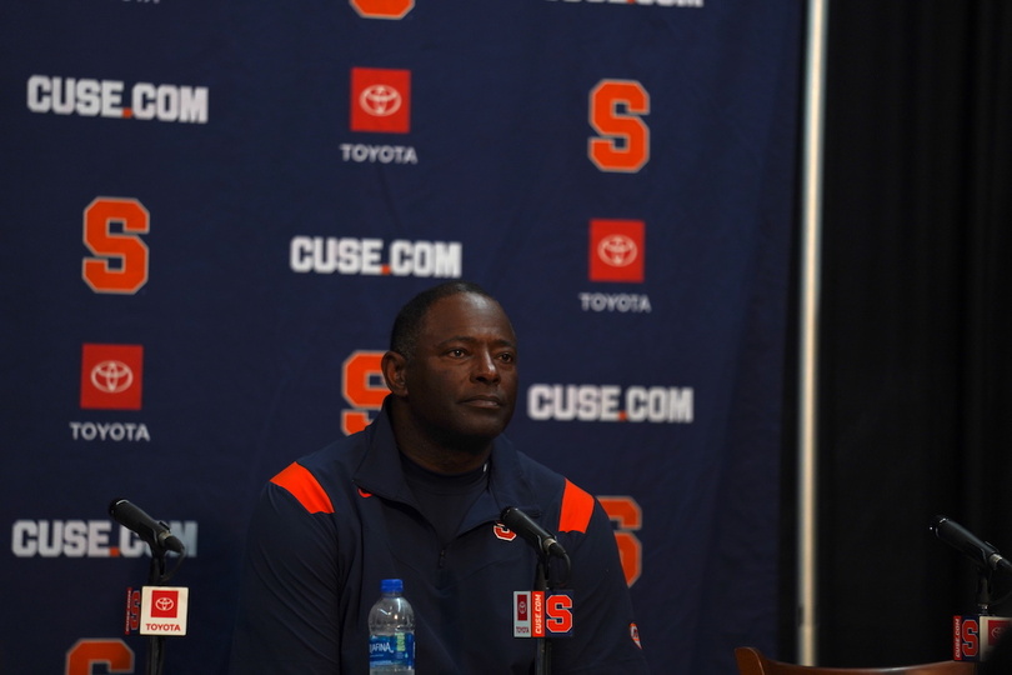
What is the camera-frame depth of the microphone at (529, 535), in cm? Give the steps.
Edge pixels: (504, 509), (566, 558)
Actual size across the line of sight ≈ 16.1 cm
Size in the image = sqrt((566 - 504)^2 + (558 - 509)^2) = 79 px
Focal length ≈ 2480 px
Depth = focal length * actual size / size in the image = 2480 * 16.1 / 79 = 505.4 cm
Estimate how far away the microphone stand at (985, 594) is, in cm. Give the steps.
Edge pixels: (984, 569), (984, 616)
Actual size across the line of sight ≈ 10.7 cm
Size in the image = 616 - 569 = 47 px
Depth = focal length * actual size / size in the image = 2480 * 10.7 / 47 = 564.6 cm
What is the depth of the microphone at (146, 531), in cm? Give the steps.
Edge pixels: (114, 500), (180, 557)
Actual size across the line of sight ≈ 19.0 cm
Size in the image = sqrt((180 - 114)^2 + (557 - 500)^2) = 87 px
Depth = focal length * actual size / size in the image = 2480 * 19.0 / 87 = 541.6 cm
